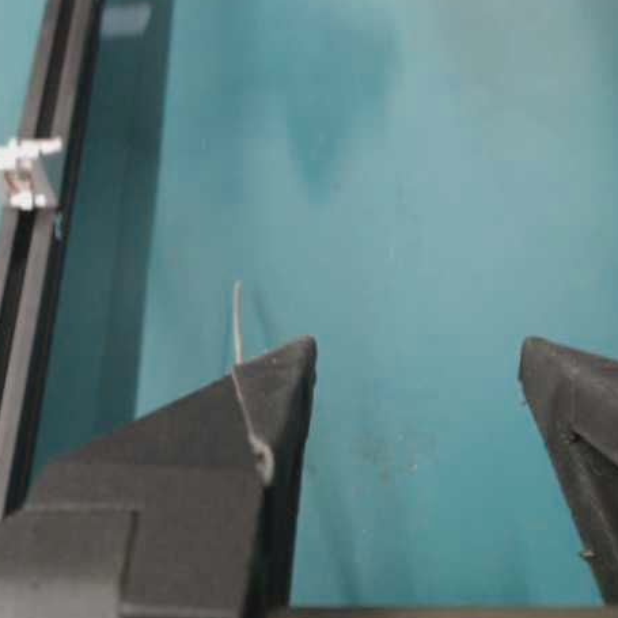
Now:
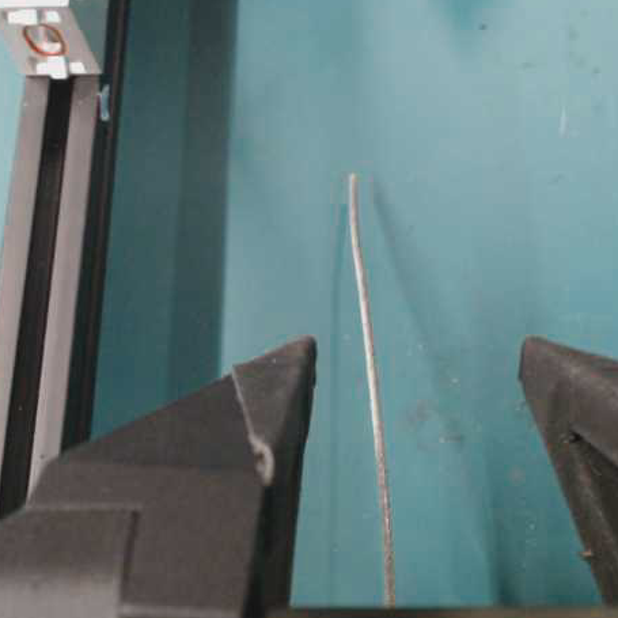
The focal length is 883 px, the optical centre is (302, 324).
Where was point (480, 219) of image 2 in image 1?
[330, 315]
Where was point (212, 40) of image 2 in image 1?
[139, 188]
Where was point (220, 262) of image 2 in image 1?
[138, 344]
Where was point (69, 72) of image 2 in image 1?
[34, 204]
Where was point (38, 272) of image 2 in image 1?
[4, 339]
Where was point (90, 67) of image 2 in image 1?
[50, 199]
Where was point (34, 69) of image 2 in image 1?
[9, 201]
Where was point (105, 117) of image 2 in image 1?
[58, 235]
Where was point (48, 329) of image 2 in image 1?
[9, 376]
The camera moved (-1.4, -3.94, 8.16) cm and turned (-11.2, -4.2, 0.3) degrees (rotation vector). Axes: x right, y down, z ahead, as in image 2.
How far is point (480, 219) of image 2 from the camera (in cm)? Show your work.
Same point in image 1: (330, 315)
Lens distortion: small
Without the rotation = (330, 315) rotated by (11.2, 4.2, -0.3) degrees = (396, 139)
Parallax in x = 396 − 480 = -84 px
Pixels from centre = 396 − 302 = 94 px
Depth = (focal length × move right − pixels from centre × move ahead) / parallax = (883 × (-1.4) − 94 × 8.16) / (-84) = (-1236.2 − 767.04) / (-84) = -2003.24 / (-84) = 23.8 cm
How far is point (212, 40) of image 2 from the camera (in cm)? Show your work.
Same point in image 1: (139, 188)
Lens distortion: small
Without the rotation = (139, 188) rotated by (11.2, 4.2, -0.3) degrees = (198, 7)
Parallax in y = 7 − 40 = -33 px
Pixels from centre = 7 − 324 = -317 px
Depth = (focal length × move down − pixels from centre × move ahead) / parallax = (883 × (-3.94) − (-317) × 8.16) / (-33) = (-3479.02 − (-2586.72)) / (-33) = -892.3 / (-33) = 27.0 cm
